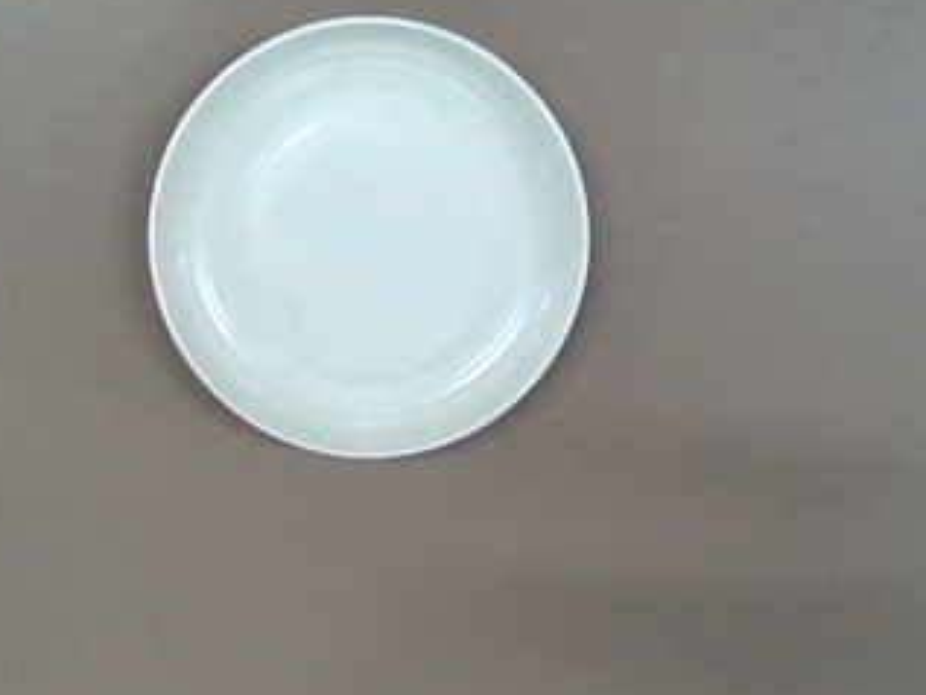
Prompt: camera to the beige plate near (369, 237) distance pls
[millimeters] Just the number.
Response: 529

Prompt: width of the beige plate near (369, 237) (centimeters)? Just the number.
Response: 20.0

